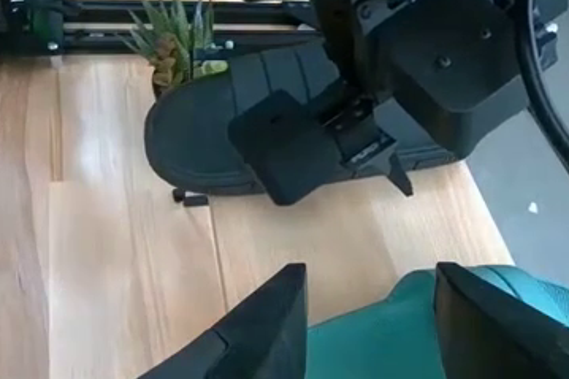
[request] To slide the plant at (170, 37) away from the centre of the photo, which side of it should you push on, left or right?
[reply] right
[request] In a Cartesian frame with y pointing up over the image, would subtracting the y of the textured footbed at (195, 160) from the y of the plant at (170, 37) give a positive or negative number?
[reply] positive
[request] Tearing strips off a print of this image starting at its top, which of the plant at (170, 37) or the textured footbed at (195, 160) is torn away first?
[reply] the plant
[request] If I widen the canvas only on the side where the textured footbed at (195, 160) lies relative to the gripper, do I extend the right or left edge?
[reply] left
